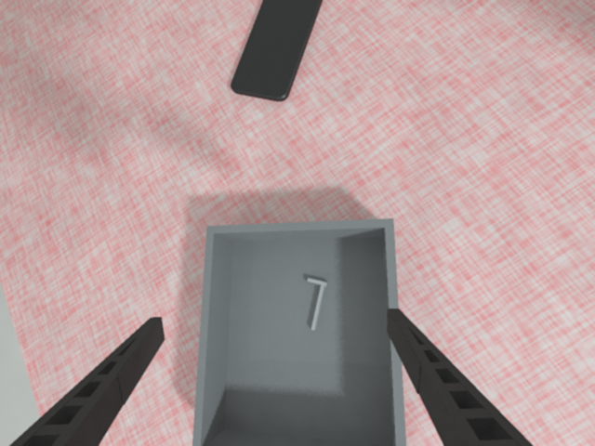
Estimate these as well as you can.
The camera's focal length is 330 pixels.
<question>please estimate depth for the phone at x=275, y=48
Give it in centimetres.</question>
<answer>36.7</answer>
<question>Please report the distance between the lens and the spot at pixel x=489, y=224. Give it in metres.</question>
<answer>0.290</answer>
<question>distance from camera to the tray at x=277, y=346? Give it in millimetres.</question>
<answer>304</answer>
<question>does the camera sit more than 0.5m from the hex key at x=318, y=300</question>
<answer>no</answer>
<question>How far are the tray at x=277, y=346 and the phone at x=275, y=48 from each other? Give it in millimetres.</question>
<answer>312</answer>
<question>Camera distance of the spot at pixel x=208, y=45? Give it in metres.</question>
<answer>0.398</answer>
